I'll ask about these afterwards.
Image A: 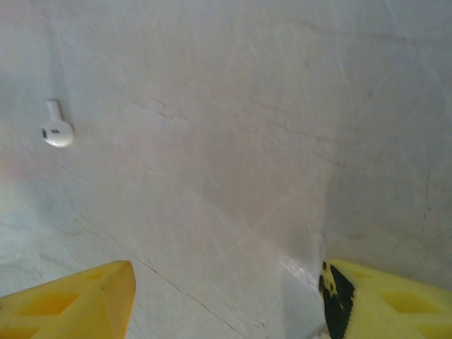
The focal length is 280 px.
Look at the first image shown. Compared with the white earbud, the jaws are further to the right in the image.
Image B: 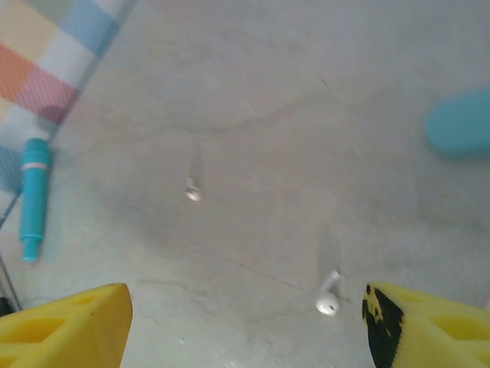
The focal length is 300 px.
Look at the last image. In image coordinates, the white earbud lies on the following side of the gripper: right.
